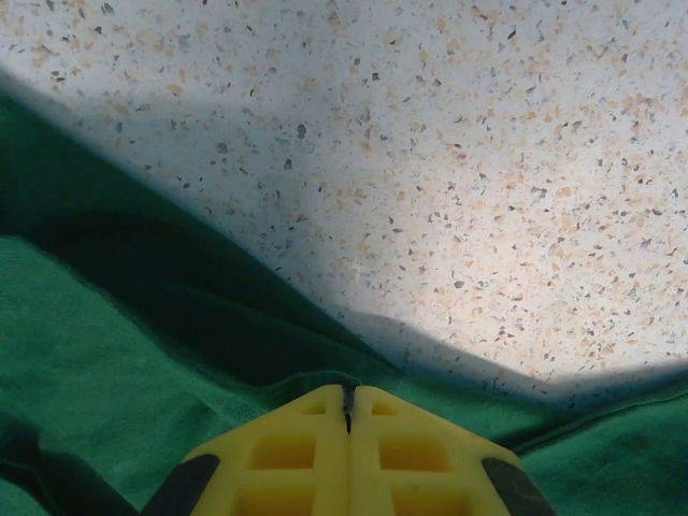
From where the picture was taken, the spot at pixel x=200, y=82 is about 133 mm away.
The z-distance from the camera to the spot at pixel x=545, y=68 is 136 mm.
The distance from the spot at pixel x=545, y=68 to the spot at pixel x=144, y=417 is 185 mm.
Relative to the camera, the spot at pixel x=512, y=116 sits at a depth of 140 mm.
Seen from the camera, the spot at pixel x=194, y=159 lies at a depth of 140 mm.
The camera is separated from the spot at pixel x=144, y=417 by 152 mm.
From where the picture was taken, the spot at pixel x=264, y=383 is about 152 mm away.
From where the picture was taken, the spot at pixel x=431, y=58 is about 134 mm away.
